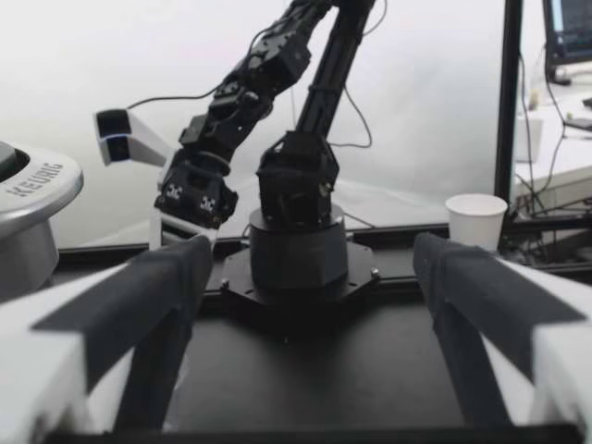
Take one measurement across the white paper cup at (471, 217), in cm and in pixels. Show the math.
Real size ≈ 6.7 cm
Opposite edges: (448, 212), (501, 225)
Size in the image = √((501 − 448)² + (225 − 212)²) = 55 px
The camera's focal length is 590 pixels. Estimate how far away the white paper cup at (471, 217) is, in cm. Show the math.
Depth = focal length × real size ÷ size in the image = 590 × 6.7 ÷ 55 = 71.9 cm
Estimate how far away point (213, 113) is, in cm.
55.8
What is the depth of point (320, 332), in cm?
63.1
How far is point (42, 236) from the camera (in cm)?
23.6
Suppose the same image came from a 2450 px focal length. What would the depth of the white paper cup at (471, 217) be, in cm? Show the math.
Depth = focal length × real size ÷ size in the image = 2450 × 6.7 ÷ 55 = 298.5 cm
